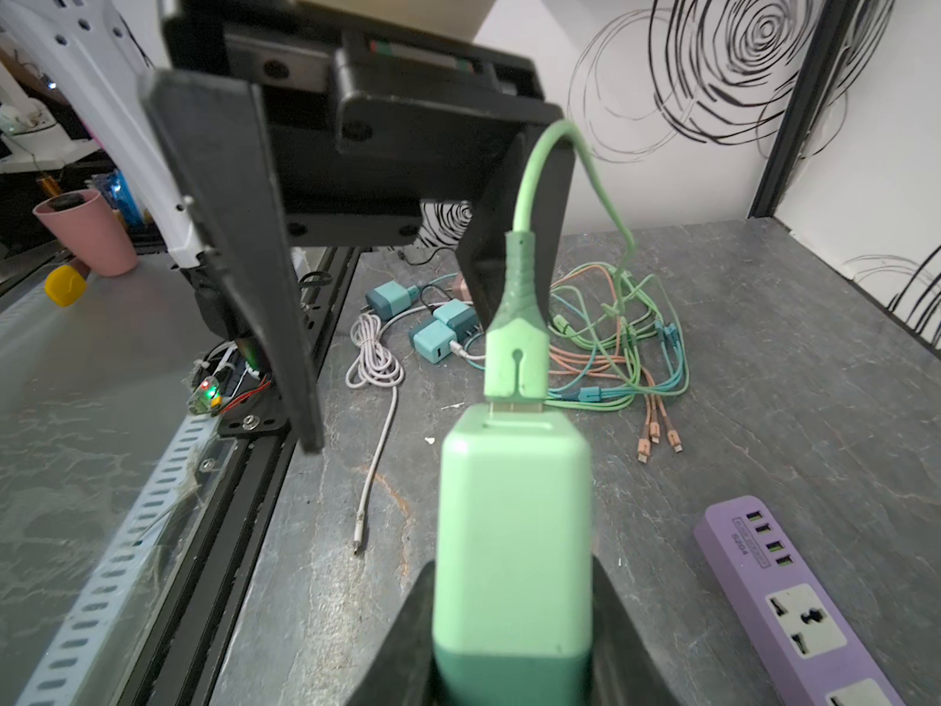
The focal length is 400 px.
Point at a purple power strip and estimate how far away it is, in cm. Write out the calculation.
Location: (816, 658)
Opposite edges: (753, 643), (826, 592)
Size in the image = sqrt((826 - 753)^2 + (643 - 592)^2) = 89 px
True size ≈ 5.8 cm
Distance from the camera = focal length * true size / size in the image = 400 * 5.8 / 89 = 26.1 cm
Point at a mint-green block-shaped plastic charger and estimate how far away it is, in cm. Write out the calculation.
Location: (514, 510)
Opposite edges: (441, 468), (590, 468)
Size in the image = 590 - 441 = 149 px
True size ≈ 2.4 cm
Distance from the camera = focal length * true size / size in the image = 400 * 2.4 / 149 = 6.4 cm
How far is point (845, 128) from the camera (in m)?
0.599
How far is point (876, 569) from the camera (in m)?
0.298
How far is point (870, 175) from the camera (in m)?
0.563
